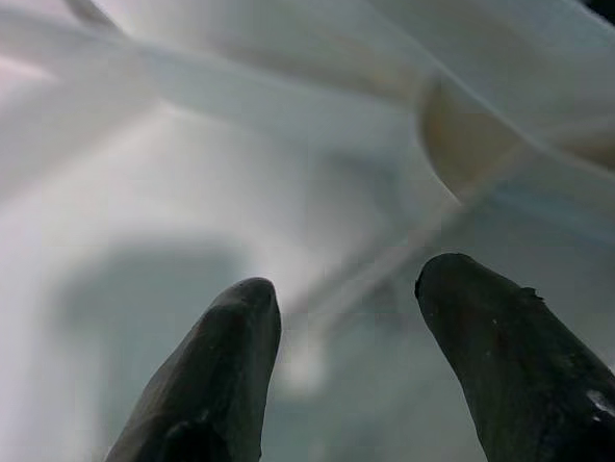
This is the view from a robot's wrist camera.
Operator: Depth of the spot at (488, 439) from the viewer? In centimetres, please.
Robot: 7.3cm
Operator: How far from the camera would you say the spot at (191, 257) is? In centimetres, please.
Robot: 14.3cm
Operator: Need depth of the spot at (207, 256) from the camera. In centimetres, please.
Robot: 14.2cm
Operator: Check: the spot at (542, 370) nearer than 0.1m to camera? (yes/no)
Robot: yes
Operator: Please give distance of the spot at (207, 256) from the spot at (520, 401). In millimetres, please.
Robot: 104mm
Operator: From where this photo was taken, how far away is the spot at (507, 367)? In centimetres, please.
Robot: 6.8cm
